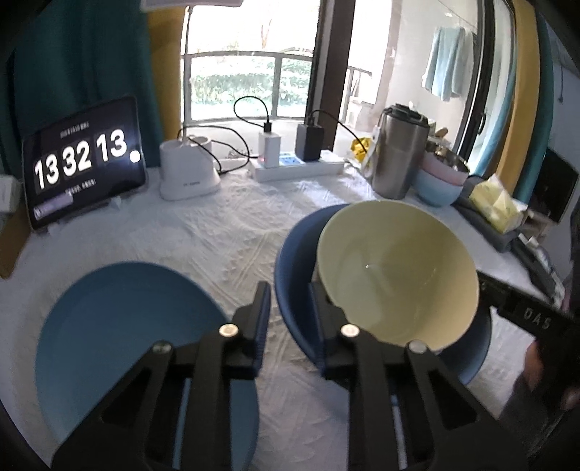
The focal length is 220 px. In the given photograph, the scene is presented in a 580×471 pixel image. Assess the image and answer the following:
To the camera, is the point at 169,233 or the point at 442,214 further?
the point at 442,214

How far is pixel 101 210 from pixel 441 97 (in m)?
1.98

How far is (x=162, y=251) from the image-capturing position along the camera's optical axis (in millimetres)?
227

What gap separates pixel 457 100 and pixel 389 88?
0.81m

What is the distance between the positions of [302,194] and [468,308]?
0.29 metres

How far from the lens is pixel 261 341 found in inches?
3.07

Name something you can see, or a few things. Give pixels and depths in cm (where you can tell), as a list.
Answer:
- light blue plate (120, 344): 13.0 cm
- tablet clock (83, 163)
- dark blue bowl (294, 254): 14.6 cm
- power strip (297, 170): 39.2 cm
- cream bowl (395, 275): 17.4 cm

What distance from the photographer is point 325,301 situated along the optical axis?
10.0cm

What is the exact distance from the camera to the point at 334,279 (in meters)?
0.16

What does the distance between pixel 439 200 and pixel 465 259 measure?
28.5cm

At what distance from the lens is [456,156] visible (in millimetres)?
344

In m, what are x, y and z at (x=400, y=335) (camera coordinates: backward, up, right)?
(-0.141, -0.078, 0.086)

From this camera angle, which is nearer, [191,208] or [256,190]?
[191,208]

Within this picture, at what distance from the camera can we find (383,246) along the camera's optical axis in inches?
6.94

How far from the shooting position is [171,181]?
0.32 meters

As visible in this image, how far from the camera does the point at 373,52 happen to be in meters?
1.55

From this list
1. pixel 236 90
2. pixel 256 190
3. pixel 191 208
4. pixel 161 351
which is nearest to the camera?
pixel 161 351

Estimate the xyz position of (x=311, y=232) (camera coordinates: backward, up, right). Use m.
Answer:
(-0.165, 0.001, 0.017)
